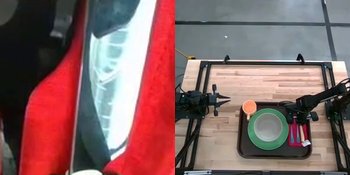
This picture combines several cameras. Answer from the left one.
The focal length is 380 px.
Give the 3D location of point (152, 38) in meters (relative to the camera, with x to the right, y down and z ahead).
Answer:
(0.014, -0.010, 0.085)

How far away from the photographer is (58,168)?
102mm

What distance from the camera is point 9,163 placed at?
0.099 metres

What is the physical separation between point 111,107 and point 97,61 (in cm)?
1.4

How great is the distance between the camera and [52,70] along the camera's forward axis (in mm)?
87

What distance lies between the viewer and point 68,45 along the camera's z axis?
83mm

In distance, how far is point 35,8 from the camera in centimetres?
7.8

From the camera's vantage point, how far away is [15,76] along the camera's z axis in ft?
0.283

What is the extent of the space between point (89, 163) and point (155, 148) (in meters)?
0.018

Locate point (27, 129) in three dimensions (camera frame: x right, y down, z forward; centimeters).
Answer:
(-1.5, 1.1, 9.4)

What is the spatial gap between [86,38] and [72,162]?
36 mm

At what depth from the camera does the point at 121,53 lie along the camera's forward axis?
86 mm

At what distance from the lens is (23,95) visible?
8.9 cm

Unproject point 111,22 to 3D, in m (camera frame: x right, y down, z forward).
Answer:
(0.005, -0.013, 0.082)

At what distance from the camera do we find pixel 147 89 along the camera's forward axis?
0.092 metres
